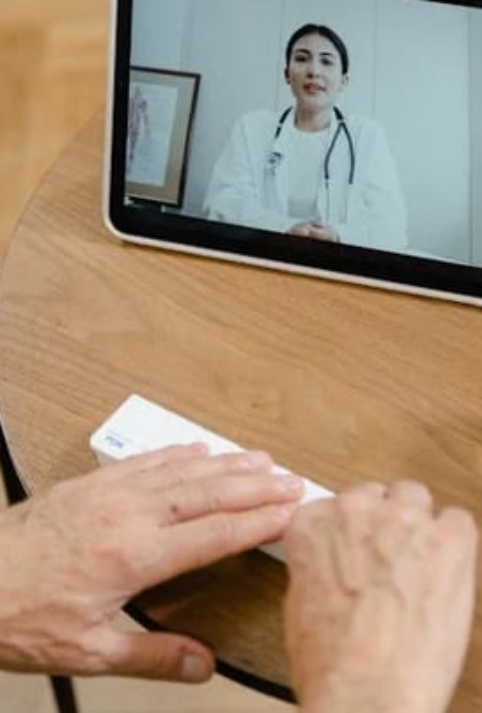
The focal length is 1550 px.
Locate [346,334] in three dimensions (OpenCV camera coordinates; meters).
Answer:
(0.08, -0.02, 1.15)

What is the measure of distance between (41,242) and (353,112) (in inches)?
11.3

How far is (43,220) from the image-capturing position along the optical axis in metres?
1.27

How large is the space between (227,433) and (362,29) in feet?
0.99

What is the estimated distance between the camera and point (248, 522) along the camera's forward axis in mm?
991

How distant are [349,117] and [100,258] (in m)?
0.24

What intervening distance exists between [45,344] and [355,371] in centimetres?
24

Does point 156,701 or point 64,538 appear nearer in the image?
point 64,538

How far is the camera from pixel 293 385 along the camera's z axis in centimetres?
112

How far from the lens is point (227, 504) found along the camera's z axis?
1.00m

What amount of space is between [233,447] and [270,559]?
0.29 ft

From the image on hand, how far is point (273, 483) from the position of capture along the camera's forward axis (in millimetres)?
1008

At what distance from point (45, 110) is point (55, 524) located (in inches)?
57.3

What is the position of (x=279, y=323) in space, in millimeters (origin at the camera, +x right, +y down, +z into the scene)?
(29, -25, 1163)

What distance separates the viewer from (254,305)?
1.18 metres

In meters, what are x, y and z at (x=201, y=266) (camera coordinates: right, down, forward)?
(-0.03, -0.07, 1.21)

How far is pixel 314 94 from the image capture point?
1.12 m

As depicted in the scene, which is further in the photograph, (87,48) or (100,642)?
(87,48)

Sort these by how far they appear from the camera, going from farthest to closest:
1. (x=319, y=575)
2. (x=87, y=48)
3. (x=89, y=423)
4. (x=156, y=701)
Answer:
(x=87, y=48), (x=156, y=701), (x=89, y=423), (x=319, y=575)

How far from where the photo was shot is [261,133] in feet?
3.75

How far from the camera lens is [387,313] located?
3.79 feet

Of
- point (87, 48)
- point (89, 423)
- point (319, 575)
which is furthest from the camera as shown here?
point (87, 48)

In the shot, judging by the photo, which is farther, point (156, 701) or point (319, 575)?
point (156, 701)
